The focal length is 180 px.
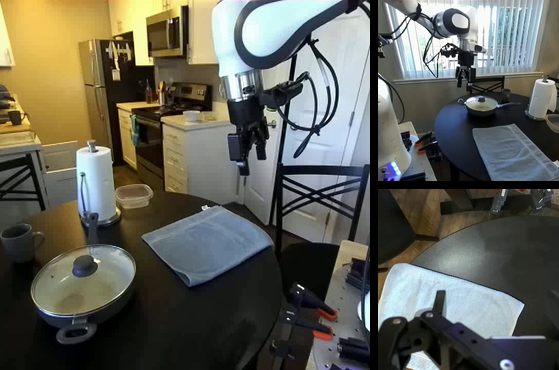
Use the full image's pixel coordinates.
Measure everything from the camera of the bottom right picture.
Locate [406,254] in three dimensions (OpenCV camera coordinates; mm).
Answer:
(-452, -186, 1328)

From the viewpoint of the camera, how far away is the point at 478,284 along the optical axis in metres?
0.542

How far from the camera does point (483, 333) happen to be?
1.838ft

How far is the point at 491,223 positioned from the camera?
0.520m

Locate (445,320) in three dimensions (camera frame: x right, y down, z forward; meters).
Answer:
(-0.014, 0.024, 0.108)

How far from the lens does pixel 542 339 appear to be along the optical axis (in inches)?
3.90

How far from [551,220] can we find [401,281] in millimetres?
459

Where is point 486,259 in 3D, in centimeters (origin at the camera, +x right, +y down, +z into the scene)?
(5.1, -5.7, 53.1)

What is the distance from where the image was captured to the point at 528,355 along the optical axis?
8.6cm

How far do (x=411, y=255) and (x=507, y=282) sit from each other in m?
0.969

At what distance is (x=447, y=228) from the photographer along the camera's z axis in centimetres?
127.1

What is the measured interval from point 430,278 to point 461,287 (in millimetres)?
97

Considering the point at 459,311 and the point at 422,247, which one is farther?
the point at 422,247

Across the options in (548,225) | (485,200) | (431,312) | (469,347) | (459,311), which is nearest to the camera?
(469,347)

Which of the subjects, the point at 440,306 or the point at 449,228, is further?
the point at 449,228

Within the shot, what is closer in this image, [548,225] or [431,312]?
[431,312]

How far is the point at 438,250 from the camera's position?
0.544m

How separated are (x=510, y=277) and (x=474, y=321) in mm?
167

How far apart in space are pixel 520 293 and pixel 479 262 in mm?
147

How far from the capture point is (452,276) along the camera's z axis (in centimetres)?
54.6

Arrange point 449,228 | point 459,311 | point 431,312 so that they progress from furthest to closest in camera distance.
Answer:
1. point 449,228
2. point 459,311
3. point 431,312

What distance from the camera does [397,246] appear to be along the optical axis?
88.5cm
